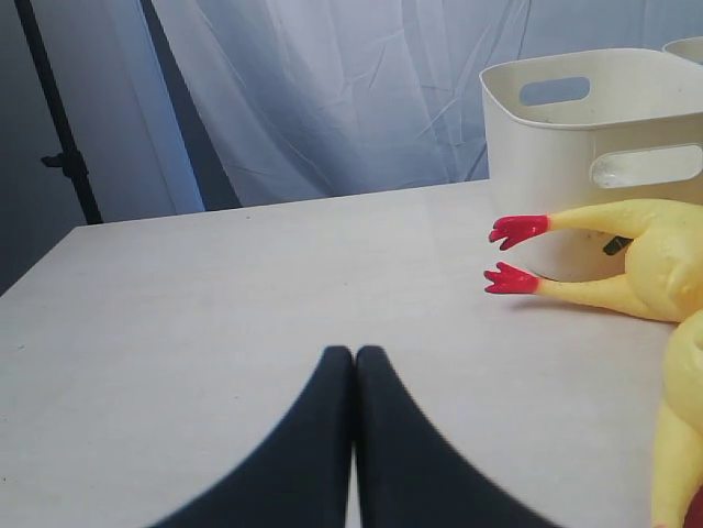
- How far does the camera sit from the dark stand at (60, 121)?
- approx. 76.8 cm
- If I'm looking through this camera, how far away is the spot at (462, 179)?
- approx. 85.1 cm
- Under 50 cm from the camera, the spot at (581, 36)?
- no
- Estimate depth: the spot at (546, 419).
- approx. 34.2 cm
